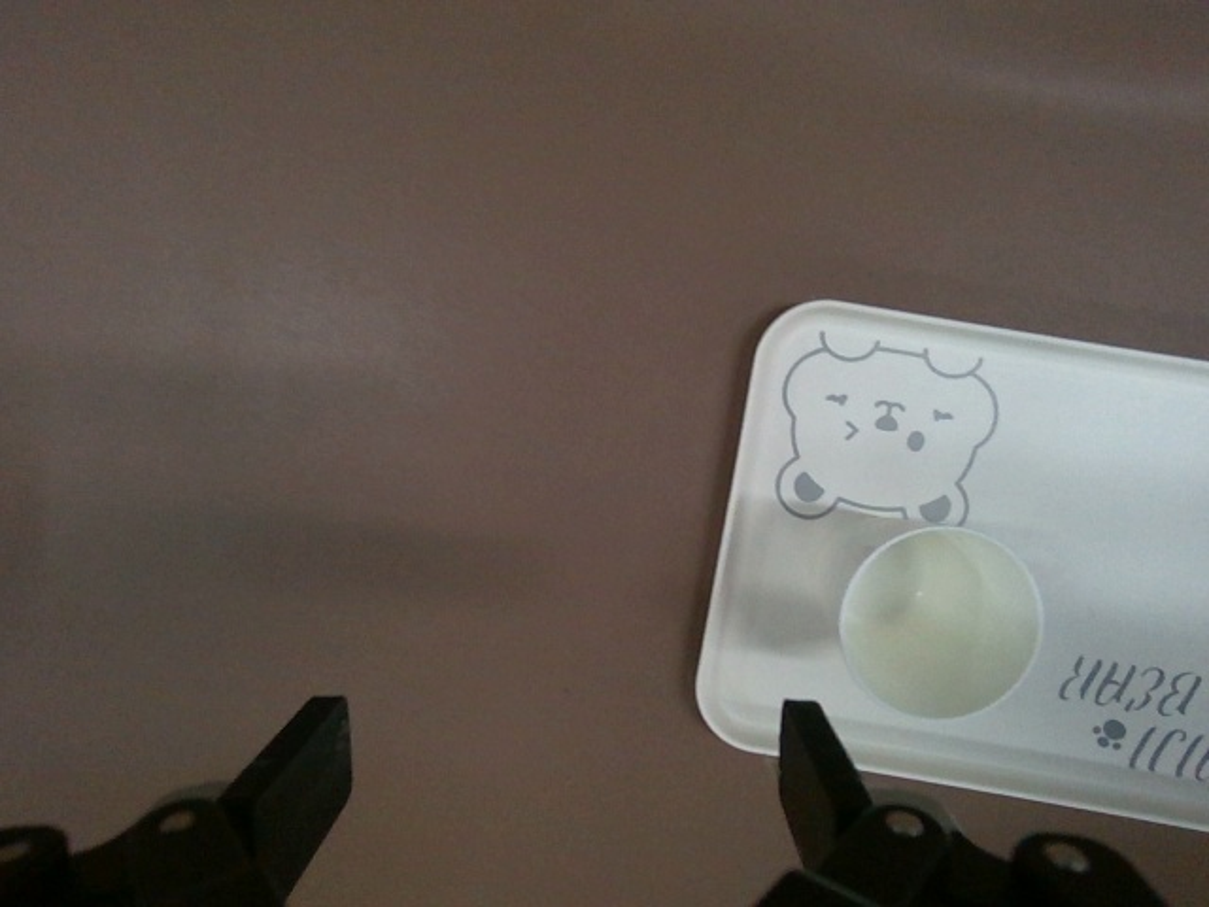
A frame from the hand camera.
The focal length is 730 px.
Query: Is the cup more than 5 centimetres wide? (yes/no)
Result: yes
Query: For reaching the cup, does the tray at column 1064, row 448 go up or down in the picture?
Result: down
